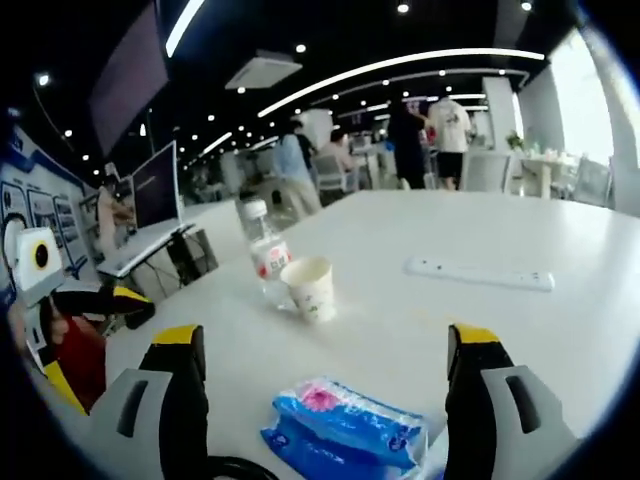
Find which of pixel 165,158 and pixel 359,131 lies farther from the camera.
Pixel 359,131
I want to know how far pixel 484,342 is from the camera. Use centimetres.
About 6.6 centimetres
What's the spatial distance between pixel 165,158 and pixel 161,287, in centimetres?
About 68.9 centimetres
How far off is pixel 299,376 from whoever took this picture, in centimetres?
About 20.6 centimetres
Pixel 245,393 further away than pixel 161,287? Reply YES or NO.
NO
